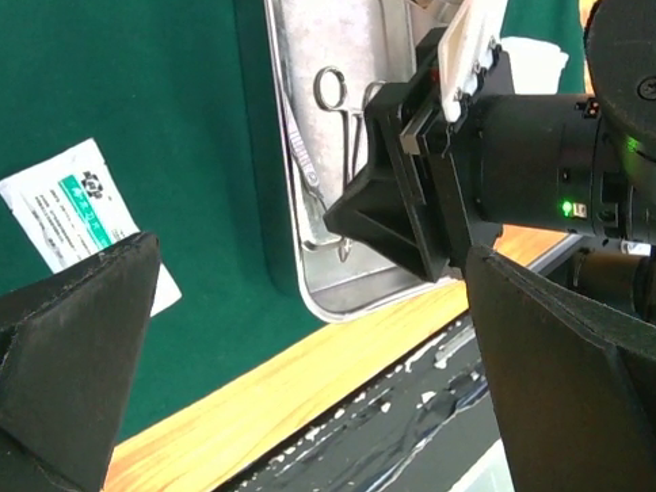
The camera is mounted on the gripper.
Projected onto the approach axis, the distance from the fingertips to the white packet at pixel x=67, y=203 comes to 6.7 centimeters.
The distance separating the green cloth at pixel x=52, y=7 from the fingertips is 18.5 centimeters.
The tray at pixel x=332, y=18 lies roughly 23.4 centimeters from the fingertips.
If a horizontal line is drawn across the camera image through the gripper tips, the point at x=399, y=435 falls below it.
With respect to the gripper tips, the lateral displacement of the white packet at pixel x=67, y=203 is 11.5 centimeters to the left.
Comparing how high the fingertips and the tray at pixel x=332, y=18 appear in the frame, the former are lower.
